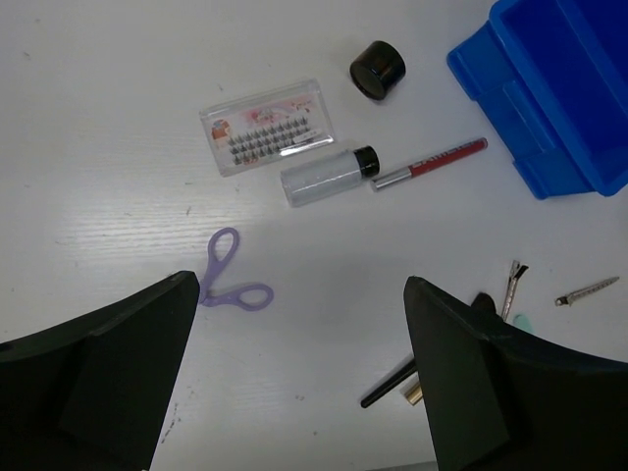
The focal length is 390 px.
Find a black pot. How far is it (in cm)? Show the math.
Pixel: (378, 69)
Edges: (359, 89), (396, 52)
Apparent size = √((396 - 359)² + (89 - 52)²) = 52 px
Actual size ≈ 5.0 cm
Depth = focal length × actual size / apparent size = 390 × 5.0 / 52 = 37.5 cm
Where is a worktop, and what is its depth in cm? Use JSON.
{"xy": [119, 59], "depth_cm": 35.3}
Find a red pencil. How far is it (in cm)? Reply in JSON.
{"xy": [432, 162], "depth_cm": 39.3}
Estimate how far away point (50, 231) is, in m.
0.34
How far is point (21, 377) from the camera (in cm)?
6.2
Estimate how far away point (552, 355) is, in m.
0.07
